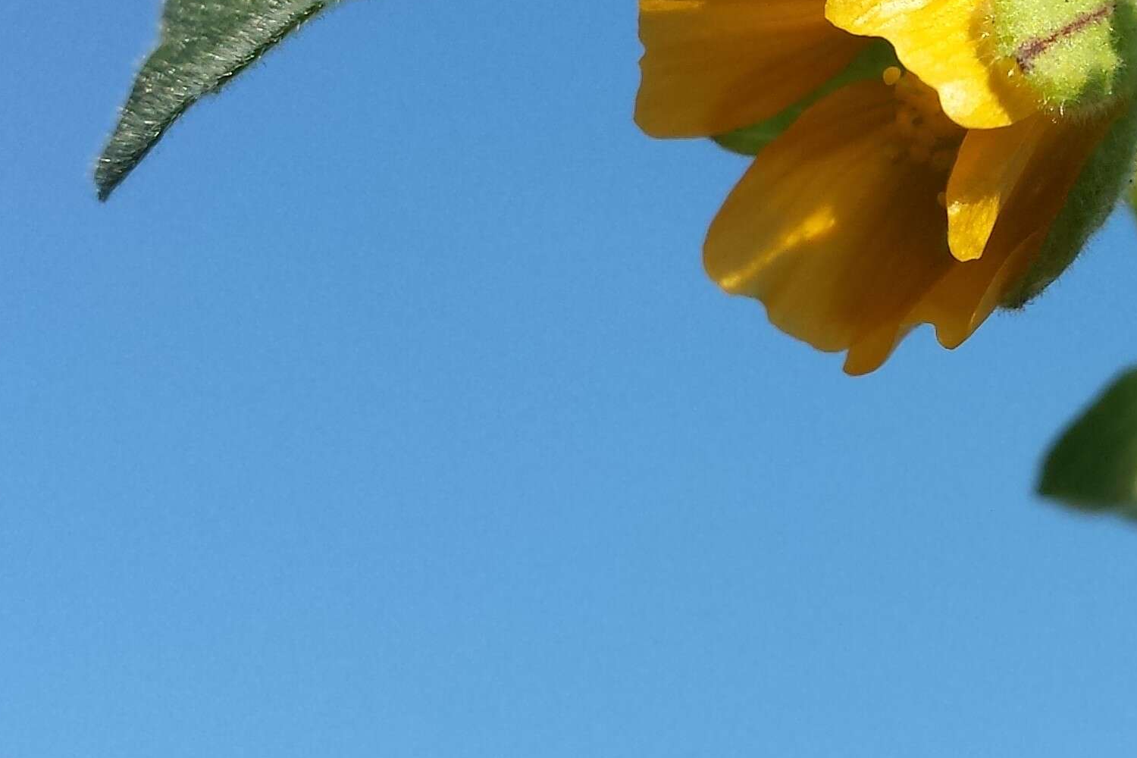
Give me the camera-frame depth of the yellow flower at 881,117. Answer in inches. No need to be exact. 6 in
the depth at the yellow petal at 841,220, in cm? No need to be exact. 16 cm
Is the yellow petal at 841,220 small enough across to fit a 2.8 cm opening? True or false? True
